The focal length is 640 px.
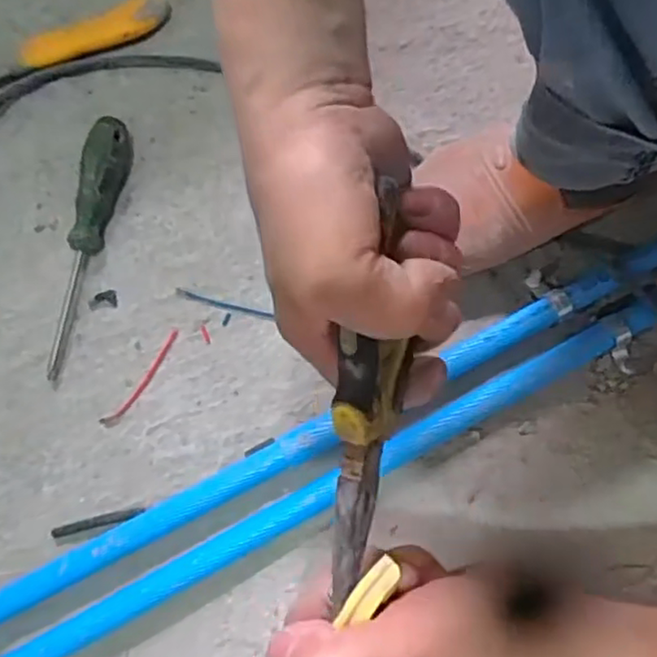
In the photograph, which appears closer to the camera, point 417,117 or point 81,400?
point 81,400

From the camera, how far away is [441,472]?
0.452 metres

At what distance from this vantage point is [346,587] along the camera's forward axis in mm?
233

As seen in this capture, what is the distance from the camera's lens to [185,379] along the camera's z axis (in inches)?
18.54

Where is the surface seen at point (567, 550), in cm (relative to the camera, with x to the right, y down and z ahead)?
(16.4, 15.3, 43.9)

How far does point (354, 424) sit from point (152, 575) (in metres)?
0.266

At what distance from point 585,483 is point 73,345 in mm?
386

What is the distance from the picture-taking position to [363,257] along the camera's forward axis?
0.197 metres

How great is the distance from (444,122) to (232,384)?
0.909ft

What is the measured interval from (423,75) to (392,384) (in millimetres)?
380

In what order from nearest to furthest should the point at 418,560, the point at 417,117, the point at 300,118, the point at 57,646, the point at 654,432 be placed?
the point at 300,118 → the point at 418,560 → the point at 57,646 → the point at 654,432 → the point at 417,117

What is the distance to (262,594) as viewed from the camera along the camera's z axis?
0.433 m

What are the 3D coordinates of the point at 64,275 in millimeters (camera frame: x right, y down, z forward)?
(-203, -41, 491)

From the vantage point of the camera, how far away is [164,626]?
1.393 ft

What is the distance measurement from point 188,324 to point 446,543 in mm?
245

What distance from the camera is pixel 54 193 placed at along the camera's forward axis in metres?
0.508

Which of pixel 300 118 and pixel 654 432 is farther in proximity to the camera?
pixel 654 432

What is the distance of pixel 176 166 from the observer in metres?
0.520

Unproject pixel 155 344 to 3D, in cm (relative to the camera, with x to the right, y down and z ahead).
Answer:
(-13.0, 1.2, 47.8)

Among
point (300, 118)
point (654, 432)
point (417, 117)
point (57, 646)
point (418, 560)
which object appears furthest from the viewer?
point (417, 117)

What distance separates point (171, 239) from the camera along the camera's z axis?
50.2 cm

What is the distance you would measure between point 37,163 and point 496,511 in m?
0.443

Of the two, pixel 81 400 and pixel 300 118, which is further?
pixel 81 400
